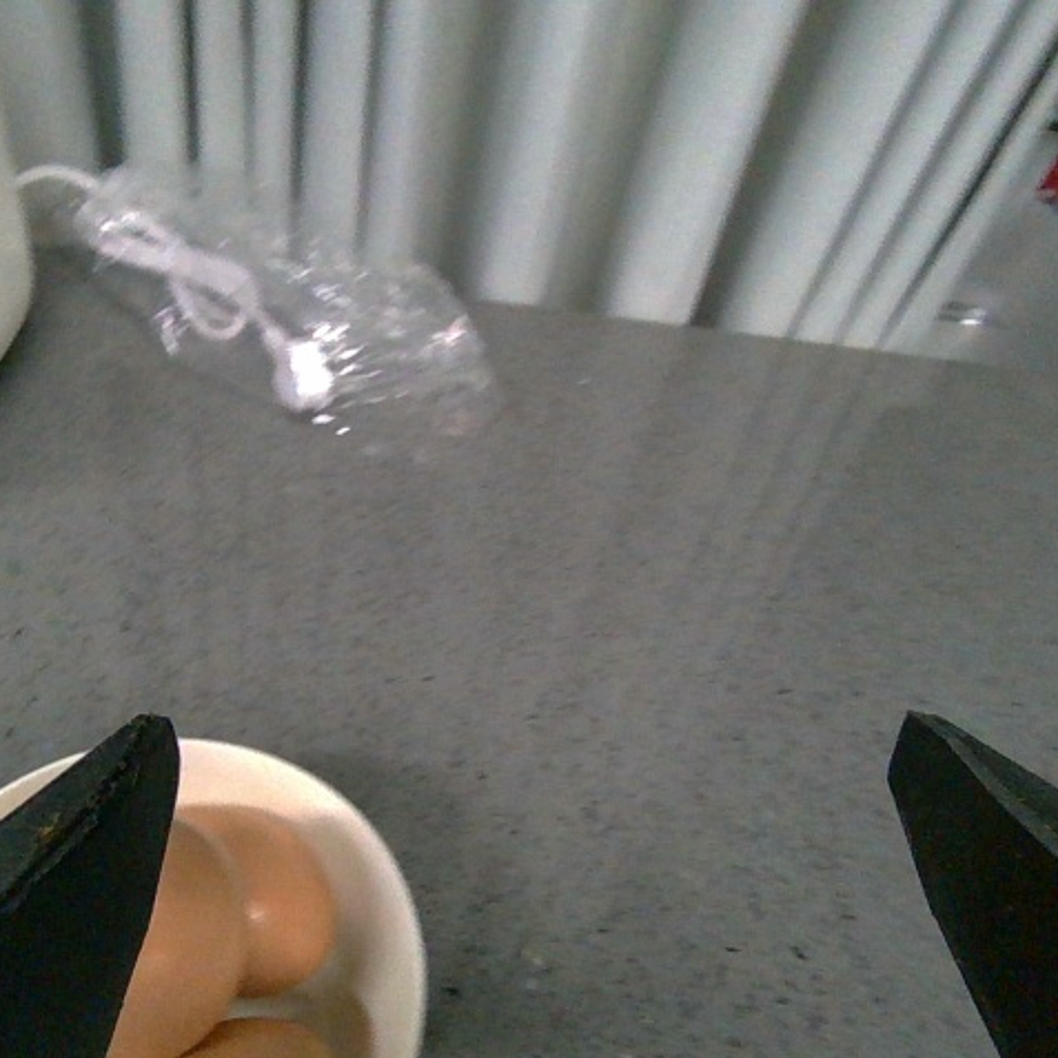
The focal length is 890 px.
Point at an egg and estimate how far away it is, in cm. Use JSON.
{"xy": [291, 908], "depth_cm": 20.9}
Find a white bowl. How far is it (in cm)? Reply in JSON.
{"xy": [364, 999], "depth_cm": 20.0}
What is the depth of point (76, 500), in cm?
36.2
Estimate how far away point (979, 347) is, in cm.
61.5
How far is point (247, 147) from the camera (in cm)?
49.1
